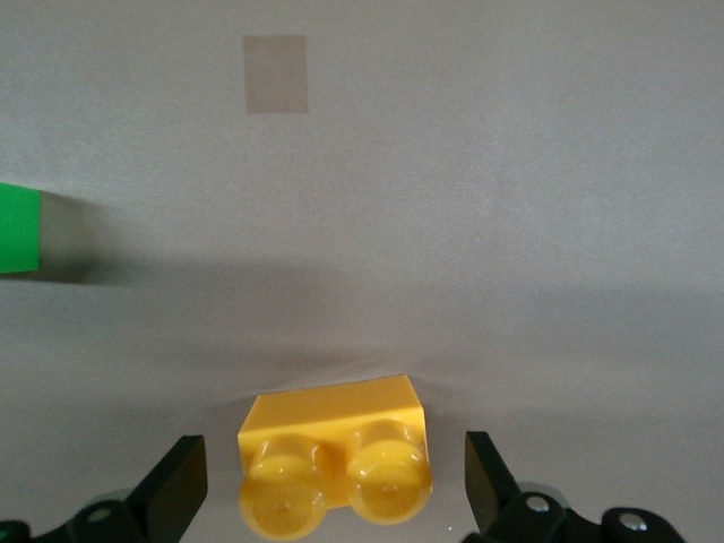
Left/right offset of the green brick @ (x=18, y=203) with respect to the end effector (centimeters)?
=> Left 11.3 cm.
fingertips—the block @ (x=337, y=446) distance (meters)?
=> 0.021 m.
